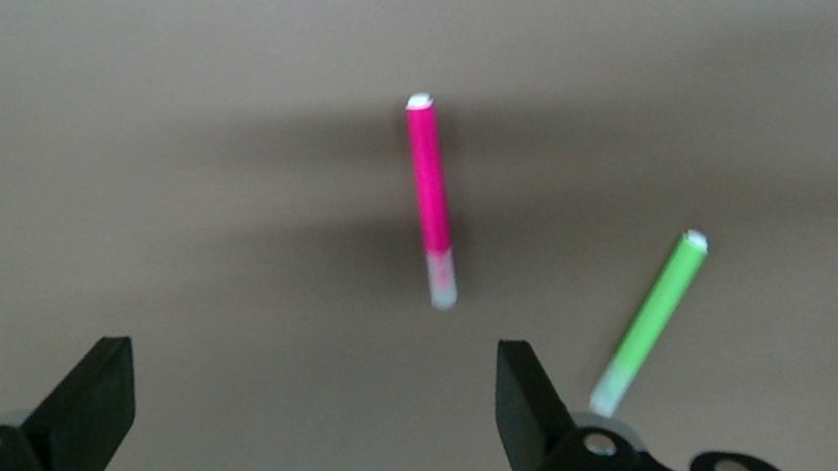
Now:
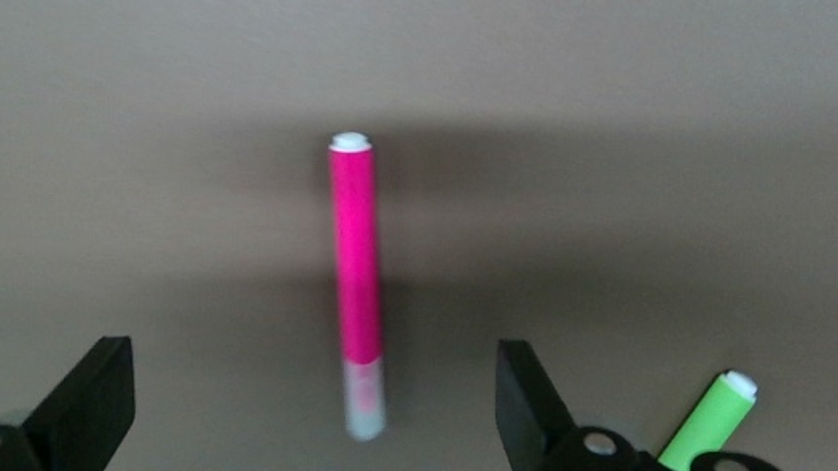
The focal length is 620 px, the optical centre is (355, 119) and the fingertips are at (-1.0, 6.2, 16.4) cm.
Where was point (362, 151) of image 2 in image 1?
[429, 108]
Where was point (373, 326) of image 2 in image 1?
[445, 227]
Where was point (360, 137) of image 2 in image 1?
[425, 97]
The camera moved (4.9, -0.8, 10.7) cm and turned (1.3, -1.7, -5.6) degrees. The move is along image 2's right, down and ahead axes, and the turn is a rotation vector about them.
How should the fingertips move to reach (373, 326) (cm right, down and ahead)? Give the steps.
In image 1: (445, 227)
Lens distortion: small
With the camera's turn undone = (445, 227) rotated by (-1.3, 1.7, 5.6) degrees = (452, 251)
Disparity in x = 452 − 373 = 79 px
Pixels from centre = 452 − 355 = 97 px
Depth = (focal length × move right − pixels from centre × move ahead) / disparity = (620 × 4.9 − 97 × 10.7) / 79 = (3038 − 1037.9) / 79 = 2000.1 / 79 = 25.3 cm
Right of the camera = (x − centre x) × depth / focal length = (373 − 355) × 25.3 / 620 = 0.7 cm
Down from the camera = (y − centre y) × depth / focal length = (326 − 119) × 25.3 / 620 = 8.4 cm
Offset = (right, down, depth) − fingertips = (0.7, 8.4, 25.3) − (-1.0, 6.2, 16.4) = (1.7, 2.2, 8.9) cm
If I closed now, would that point be between the fingertips? no
